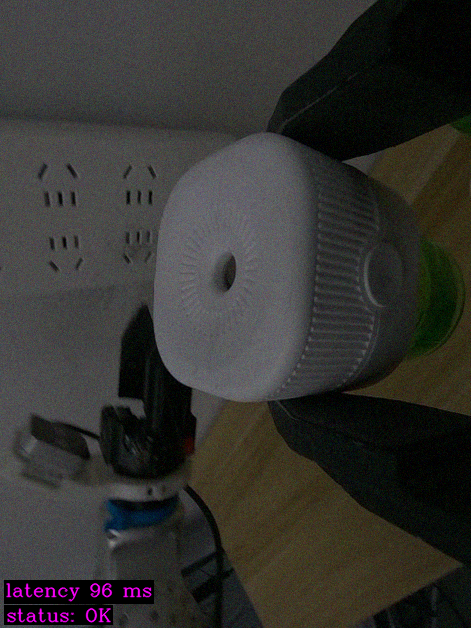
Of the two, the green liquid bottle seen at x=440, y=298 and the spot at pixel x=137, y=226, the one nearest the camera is the green liquid bottle seen at x=440, y=298.
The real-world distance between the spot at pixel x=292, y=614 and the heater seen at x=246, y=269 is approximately 620 millimeters.
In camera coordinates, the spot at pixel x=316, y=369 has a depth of 74 millimeters.
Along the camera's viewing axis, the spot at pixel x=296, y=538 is 508 millimeters out.
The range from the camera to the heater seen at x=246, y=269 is 78 millimeters.
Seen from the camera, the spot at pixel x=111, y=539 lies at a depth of 249 millimeters.
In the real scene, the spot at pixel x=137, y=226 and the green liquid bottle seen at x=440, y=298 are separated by 178 millimeters, point to point.
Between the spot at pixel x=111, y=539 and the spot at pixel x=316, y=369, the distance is 244 millimeters.
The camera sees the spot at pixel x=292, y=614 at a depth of 521 millimeters.
